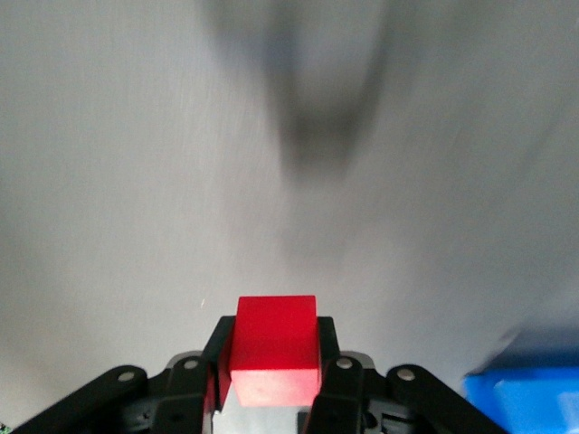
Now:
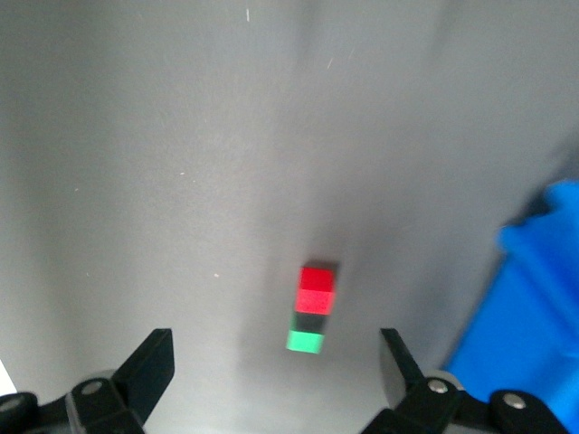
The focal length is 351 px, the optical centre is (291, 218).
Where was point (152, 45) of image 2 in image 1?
[126, 325]
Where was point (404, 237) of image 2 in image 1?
hidden
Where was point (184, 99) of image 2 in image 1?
[162, 347]
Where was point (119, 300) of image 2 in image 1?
out of view
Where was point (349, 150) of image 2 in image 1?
hidden
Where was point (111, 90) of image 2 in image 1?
[101, 348]
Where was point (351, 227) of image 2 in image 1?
hidden
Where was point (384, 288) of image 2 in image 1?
hidden
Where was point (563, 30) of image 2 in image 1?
[492, 283]
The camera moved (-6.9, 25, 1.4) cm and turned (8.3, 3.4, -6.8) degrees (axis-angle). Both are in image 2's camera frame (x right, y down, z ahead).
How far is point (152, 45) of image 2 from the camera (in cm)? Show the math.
Same point in image 1: (126, 325)
Lens distortion: small
Corrected for the turn = (126, 325) rotated by (-8.3, -3.4, 6.8) degrees = (74, 364)
Parallax in y = 364 - 45 = 319 px
Pixels from centre = 364 - 218 = 146 px
Depth = (focal length × move down - pixels from centre × move ahead) / parallax = (351 × 25 - 146 × 1.4) / 319 = (8775 - 204.4) / 319 = 8570.6 / 319 = 26.9 cm
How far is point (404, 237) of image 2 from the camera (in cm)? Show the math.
Same point in image 1: hidden, so can't triangulate
Depth ≈ 36.3 cm
